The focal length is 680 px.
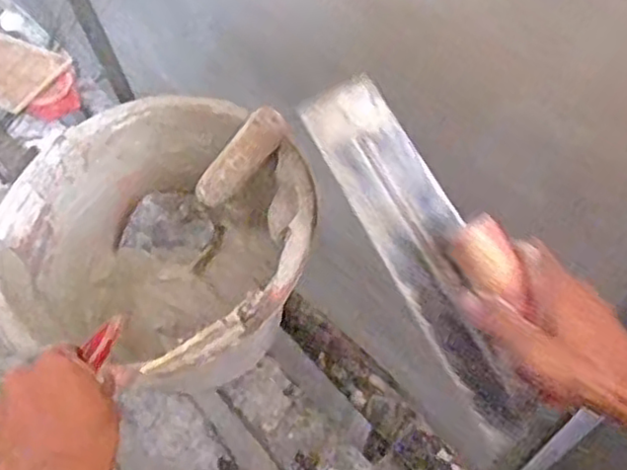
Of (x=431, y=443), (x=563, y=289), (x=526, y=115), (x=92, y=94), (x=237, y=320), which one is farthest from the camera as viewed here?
(x=92, y=94)

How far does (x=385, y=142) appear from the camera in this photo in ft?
1.776

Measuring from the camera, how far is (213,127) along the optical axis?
651 millimetres

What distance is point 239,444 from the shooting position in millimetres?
695

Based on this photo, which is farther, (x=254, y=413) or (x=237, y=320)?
(x=254, y=413)

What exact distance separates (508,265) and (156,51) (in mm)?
1244

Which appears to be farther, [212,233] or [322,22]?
[322,22]

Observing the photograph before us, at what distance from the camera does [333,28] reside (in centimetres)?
100.2

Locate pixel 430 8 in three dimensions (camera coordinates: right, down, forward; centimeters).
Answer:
(14.5, -28.2, 84.1)

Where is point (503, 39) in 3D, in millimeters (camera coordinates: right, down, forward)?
(221, -228, 789)

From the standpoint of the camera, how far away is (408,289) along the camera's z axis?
20.44 inches

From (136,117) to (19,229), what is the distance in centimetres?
15.1

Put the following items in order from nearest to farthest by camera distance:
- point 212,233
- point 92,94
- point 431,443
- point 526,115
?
point 431,443, point 212,233, point 526,115, point 92,94

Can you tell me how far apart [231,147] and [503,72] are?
40.0 centimetres

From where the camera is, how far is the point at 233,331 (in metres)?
0.520

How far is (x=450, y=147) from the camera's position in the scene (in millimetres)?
986

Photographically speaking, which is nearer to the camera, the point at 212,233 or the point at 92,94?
the point at 212,233

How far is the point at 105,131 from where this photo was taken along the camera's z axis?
65.1 centimetres

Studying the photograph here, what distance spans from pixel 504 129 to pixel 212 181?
444mm

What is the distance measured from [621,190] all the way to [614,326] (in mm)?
404

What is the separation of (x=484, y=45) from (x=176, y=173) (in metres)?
0.402

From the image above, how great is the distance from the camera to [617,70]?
0.690 meters

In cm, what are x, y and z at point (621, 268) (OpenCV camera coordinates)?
(39.9, 4.3, 87.7)
